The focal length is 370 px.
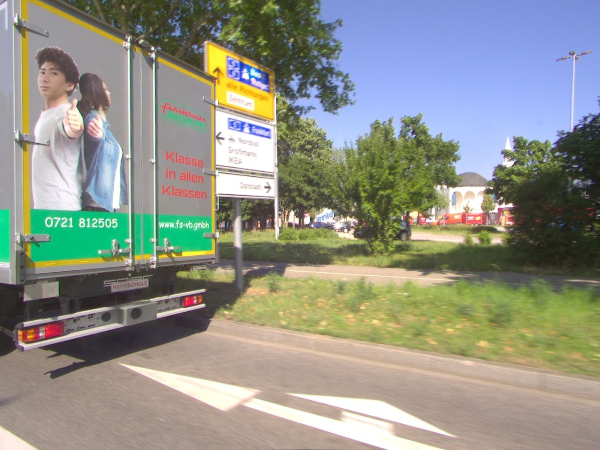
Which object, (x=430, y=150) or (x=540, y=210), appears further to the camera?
(x=430, y=150)

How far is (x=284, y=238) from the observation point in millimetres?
26019

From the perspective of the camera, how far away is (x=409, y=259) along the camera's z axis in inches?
553

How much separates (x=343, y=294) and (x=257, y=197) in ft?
9.17

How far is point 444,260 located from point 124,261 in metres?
11.6

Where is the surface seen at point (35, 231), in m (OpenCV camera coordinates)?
(-2.35, 0.06, 3.32)

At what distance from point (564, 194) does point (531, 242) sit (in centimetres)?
163

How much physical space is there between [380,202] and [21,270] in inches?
463

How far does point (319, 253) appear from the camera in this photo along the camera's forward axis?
56.9 feet

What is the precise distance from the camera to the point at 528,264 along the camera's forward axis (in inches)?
418

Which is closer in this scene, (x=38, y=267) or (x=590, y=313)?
(x=38, y=267)

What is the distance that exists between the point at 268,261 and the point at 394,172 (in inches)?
231

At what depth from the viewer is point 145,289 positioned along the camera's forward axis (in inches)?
177

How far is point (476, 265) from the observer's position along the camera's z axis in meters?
11.7

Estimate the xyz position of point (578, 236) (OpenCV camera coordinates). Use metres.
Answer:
(7.77, 0.29, 10.14)

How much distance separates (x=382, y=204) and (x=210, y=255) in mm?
9663

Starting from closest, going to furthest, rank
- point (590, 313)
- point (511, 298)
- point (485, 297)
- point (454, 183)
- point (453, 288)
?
point (590, 313)
point (511, 298)
point (485, 297)
point (453, 288)
point (454, 183)

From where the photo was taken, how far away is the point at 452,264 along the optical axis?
39.3 feet

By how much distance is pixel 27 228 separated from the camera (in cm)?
326

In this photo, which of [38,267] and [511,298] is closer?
[38,267]

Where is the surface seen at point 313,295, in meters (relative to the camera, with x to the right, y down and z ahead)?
(0.27, 1.32, 7.15)

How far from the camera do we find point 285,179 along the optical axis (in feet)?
137

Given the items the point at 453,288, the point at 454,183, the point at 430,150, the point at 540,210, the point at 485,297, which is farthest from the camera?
the point at 454,183
